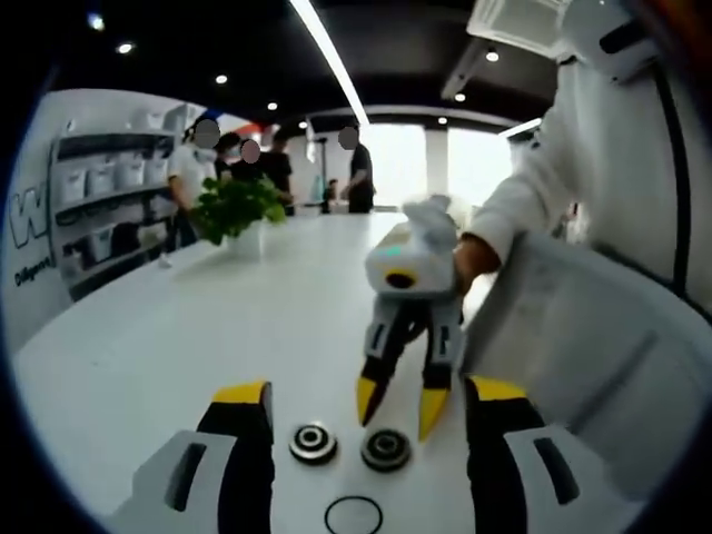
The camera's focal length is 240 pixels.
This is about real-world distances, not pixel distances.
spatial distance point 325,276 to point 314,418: 412 mm
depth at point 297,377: 264 mm
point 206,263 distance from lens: 740 mm
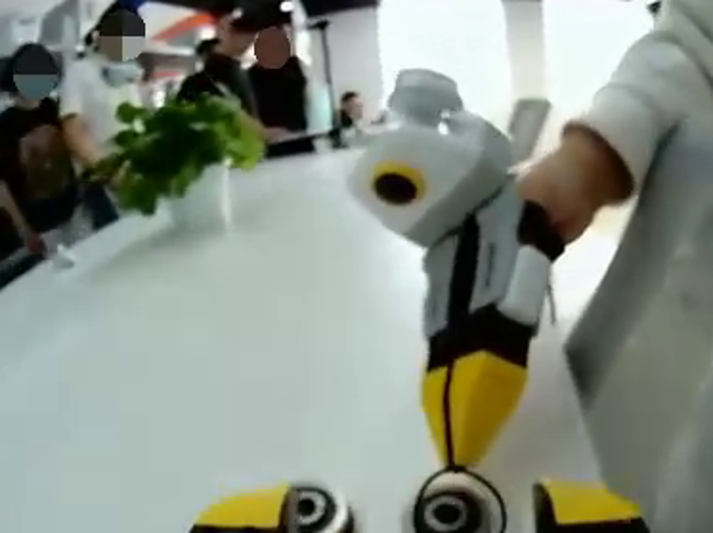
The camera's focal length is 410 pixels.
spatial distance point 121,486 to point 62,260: 825 mm
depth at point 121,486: 208 mm
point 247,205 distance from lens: 980 mm
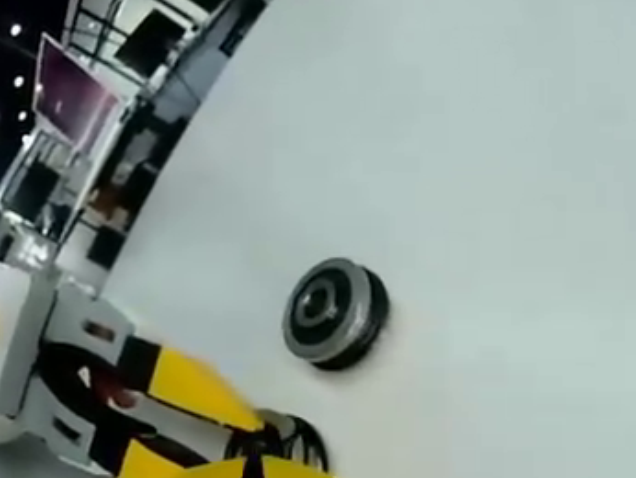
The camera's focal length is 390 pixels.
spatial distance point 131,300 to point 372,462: 361 mm
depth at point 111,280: 534 mm
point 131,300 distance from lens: 393 mm
